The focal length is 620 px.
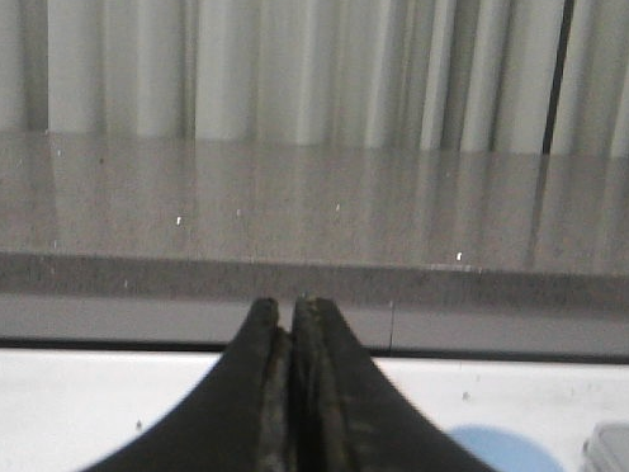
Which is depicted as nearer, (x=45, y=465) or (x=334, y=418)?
(x=334, y=418)

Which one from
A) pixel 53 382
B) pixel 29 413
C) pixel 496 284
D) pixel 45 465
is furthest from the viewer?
pixel 496 284

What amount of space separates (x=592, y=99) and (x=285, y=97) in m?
0.589

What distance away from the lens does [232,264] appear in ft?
1.913

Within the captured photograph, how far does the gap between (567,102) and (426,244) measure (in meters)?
0.691

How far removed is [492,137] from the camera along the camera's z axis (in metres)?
1.224

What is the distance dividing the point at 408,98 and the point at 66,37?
0.633 metres

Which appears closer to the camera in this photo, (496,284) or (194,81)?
(496,284)

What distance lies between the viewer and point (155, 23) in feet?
3.544

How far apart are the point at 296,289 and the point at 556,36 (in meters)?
0.828

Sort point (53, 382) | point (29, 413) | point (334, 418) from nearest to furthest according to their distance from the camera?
1. point (334, 418)
2. point (29, 413)
3. point (53, 382)

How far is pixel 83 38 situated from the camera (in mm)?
1078

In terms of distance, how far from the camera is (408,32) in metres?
1.149

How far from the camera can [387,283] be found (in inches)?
23.45

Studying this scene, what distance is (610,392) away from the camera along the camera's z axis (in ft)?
1.914

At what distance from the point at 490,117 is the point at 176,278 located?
817 millimetres

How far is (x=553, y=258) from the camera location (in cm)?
63.2

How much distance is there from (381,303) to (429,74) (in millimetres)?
681

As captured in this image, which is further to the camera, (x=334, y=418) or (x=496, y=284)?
(x=496, y=284)

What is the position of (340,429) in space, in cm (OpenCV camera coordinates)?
(0.3, 2.4, 7.8)

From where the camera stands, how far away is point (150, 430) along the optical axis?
7.5 cm

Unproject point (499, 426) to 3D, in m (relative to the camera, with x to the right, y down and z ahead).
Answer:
(0.150, 0.155, 0.523)

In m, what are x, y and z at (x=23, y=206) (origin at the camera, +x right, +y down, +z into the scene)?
(-0.329, -0.034, 0.698)
